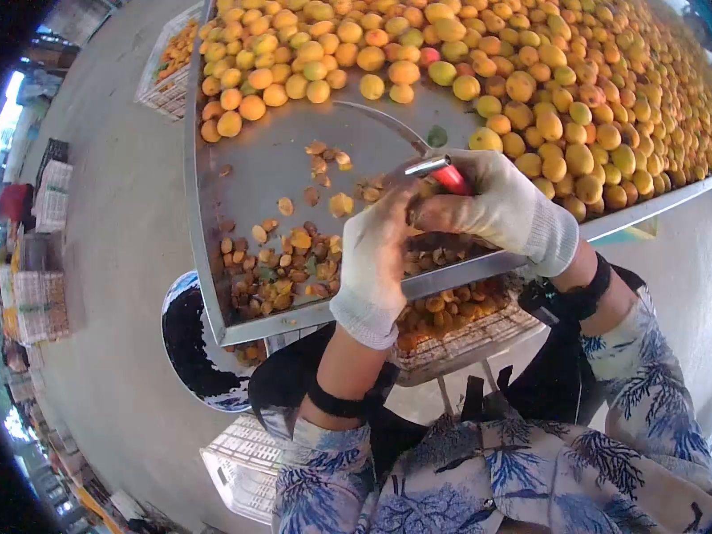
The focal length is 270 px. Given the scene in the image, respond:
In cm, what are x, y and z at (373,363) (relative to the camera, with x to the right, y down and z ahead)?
(1.5, 8.9, 24.0)

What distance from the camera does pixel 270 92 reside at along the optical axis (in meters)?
0.37

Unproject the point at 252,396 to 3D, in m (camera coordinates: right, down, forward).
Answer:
(-0.136, 0.165, 0.305)

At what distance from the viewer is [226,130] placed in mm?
381

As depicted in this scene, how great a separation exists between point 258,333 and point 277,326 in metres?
0.03

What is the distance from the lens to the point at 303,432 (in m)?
0.24

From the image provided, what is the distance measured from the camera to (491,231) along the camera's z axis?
17.2 cm

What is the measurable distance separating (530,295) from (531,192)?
0.409 ft

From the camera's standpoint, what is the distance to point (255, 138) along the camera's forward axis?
0.40 m

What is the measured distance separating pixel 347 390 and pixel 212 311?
9.80 inches

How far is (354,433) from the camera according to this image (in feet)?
0.79

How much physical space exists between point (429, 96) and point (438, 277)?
29.7 cm

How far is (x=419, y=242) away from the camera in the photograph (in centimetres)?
34.2

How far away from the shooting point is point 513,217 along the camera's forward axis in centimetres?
16.5

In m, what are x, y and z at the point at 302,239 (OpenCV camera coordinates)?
(-0.076, -0.038, 0.381)

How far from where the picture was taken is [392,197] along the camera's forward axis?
0.18 metres

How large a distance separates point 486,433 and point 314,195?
1.292 ft
